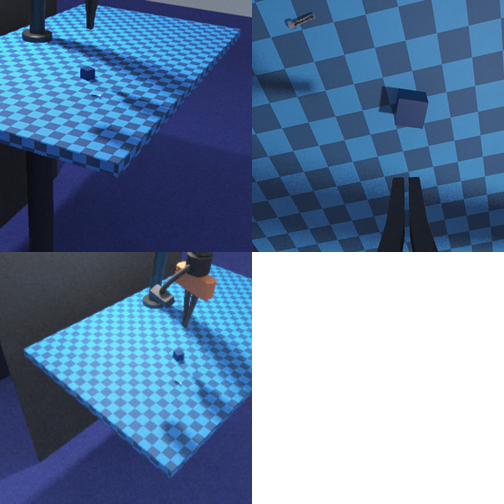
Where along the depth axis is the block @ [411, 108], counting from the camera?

23.4cm

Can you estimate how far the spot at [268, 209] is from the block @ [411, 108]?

21.6cm

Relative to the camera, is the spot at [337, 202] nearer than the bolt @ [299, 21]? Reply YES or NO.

NO

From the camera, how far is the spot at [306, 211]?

33.2cm

